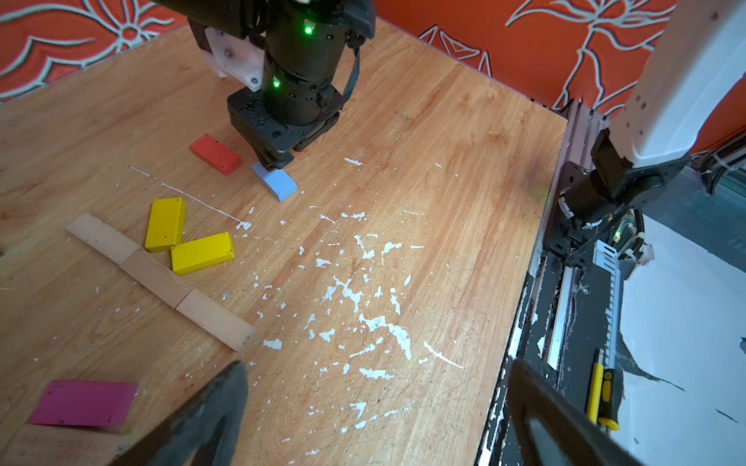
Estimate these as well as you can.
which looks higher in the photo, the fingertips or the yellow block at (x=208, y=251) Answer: the yellow block at (x=208, y=251)
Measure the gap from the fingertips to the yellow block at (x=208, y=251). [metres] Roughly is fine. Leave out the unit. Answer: 0.27
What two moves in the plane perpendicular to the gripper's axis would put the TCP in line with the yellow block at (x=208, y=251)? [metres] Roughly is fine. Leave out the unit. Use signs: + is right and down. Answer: -0.19, 0.07
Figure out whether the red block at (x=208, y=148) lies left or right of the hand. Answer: left
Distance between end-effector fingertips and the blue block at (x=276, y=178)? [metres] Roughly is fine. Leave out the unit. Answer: 0.31
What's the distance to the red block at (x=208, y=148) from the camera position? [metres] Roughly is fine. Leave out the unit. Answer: 0.36
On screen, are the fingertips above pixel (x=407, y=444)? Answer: yes
